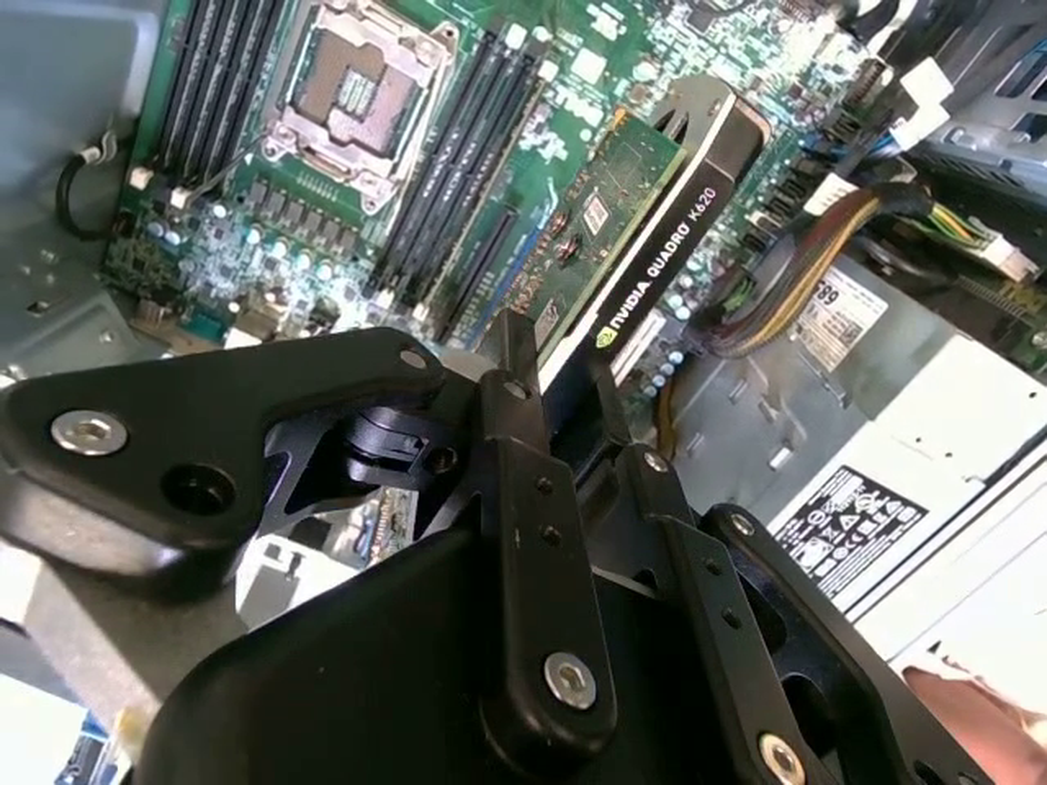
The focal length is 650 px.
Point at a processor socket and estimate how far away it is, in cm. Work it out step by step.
Pixel: (365, 80)
Opposite edges: (285, 77), (429, 125)
Span in the image = √((429 - 285)² + (125 - 77)²) = 152 px
Real span ≈ 7.3 cm
Distance = focal length · real span / span in the image = 650 · 7.3 / 152 = 31.2 cm
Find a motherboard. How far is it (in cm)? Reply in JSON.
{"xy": [350, 164], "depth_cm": 33.4}
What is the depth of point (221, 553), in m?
0.064
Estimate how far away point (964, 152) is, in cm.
27.5
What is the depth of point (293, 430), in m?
0.087
